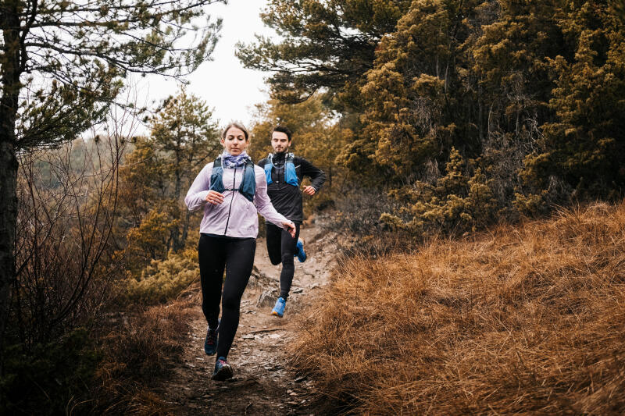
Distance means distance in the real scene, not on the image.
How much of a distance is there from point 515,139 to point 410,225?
2807 mm

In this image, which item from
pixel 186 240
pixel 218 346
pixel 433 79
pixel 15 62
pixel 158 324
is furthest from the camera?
pixel 186 240

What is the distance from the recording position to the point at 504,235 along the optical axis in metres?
5.93

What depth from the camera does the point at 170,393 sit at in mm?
3121

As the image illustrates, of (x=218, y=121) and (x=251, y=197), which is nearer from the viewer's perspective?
(x=251, y=197)

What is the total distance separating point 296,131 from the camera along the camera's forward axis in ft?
75.8

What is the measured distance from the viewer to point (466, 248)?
18.3 feet

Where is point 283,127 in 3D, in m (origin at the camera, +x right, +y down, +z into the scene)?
(-0.39, -1.06, 5.25)

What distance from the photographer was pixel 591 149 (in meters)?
6.18

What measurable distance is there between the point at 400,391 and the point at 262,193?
2.03 m

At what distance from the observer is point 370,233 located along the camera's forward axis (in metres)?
8.39

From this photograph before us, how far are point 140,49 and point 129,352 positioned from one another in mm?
2513

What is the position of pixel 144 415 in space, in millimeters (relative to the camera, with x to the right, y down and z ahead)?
(-1071, 1322, 2535)

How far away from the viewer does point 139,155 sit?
50.2ft

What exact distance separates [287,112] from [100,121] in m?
19.6

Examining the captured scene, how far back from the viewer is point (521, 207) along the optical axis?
6.46 metres

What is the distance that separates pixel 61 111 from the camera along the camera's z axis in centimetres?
326

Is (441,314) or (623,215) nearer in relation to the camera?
(441,314)

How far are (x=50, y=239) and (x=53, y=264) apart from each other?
0.77ft

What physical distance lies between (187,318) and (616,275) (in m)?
4.91

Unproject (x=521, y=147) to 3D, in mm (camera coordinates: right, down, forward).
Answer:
(3806, -1110, 7258)

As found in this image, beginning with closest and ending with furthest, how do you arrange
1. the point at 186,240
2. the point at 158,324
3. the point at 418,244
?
the point at 158,324 < the point at 418,244 < the point at 186,240

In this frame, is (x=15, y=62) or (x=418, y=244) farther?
(x=418, y=244)
